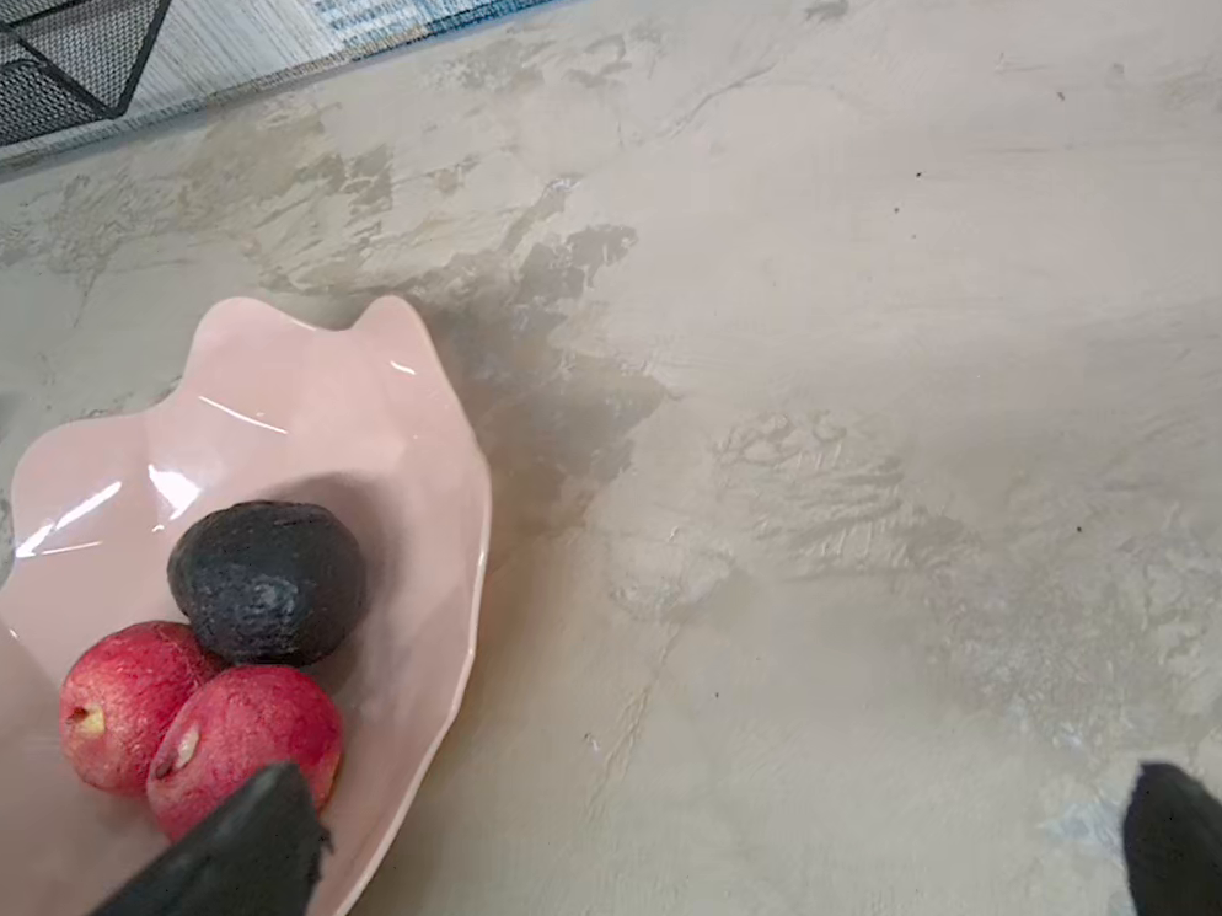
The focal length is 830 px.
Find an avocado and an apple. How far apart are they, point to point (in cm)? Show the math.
Avocado: at (269, 562), depth ≈ 29.2 cm
Apple: at (130, 685), depth ≈ 28.4 cm
Offset in the image plane ≈ 5.7 cm
Depth offset = 29.2 − 28.4 = 0.8 cm
Distance = √(offset in the image plane² + depth offset²) = √(5.7² + 0.8²) = 5.8 cm
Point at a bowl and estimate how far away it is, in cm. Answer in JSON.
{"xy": [310, 413], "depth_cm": 36.0}
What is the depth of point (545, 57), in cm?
49.0
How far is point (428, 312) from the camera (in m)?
0.413
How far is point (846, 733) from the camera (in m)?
0.259
